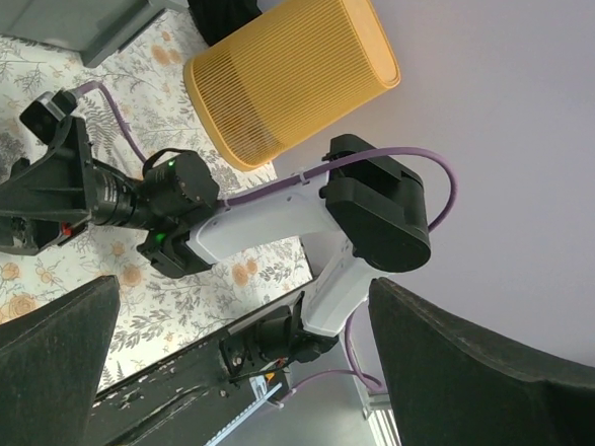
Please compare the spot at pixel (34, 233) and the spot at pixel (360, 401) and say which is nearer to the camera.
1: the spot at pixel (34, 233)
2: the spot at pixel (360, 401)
1
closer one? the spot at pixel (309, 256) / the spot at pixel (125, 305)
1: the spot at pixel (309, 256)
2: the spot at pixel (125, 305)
2
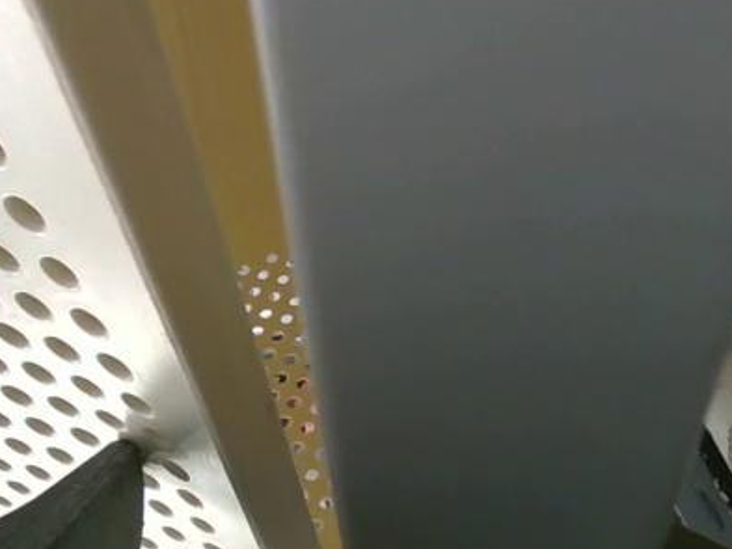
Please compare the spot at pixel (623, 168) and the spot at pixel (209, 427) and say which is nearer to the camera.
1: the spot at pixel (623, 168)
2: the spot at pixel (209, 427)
1
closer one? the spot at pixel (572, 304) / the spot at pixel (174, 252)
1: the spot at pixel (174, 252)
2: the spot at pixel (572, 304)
2
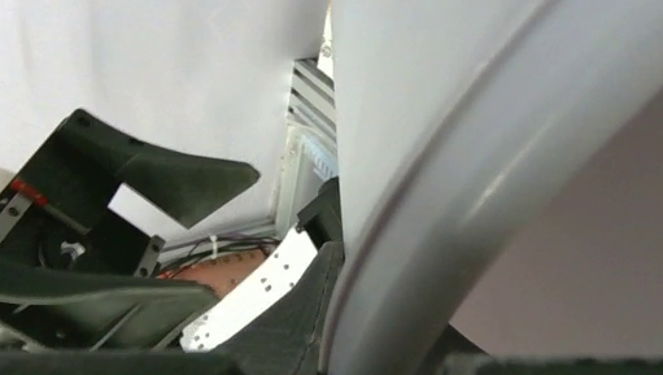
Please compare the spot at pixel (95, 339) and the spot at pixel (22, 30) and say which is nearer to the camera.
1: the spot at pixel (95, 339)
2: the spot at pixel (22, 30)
1
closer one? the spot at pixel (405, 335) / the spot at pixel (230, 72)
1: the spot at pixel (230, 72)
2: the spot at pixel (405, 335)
2
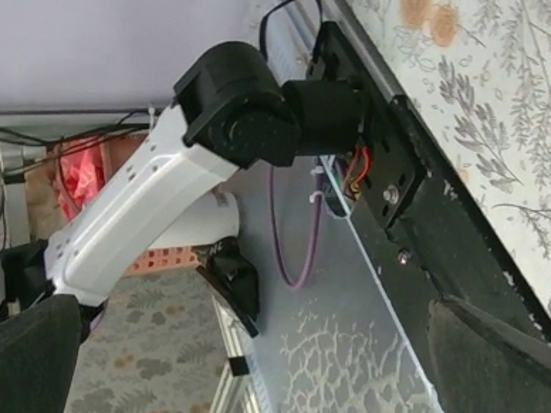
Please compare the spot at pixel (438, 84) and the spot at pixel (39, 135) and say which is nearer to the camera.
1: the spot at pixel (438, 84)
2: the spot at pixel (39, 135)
1
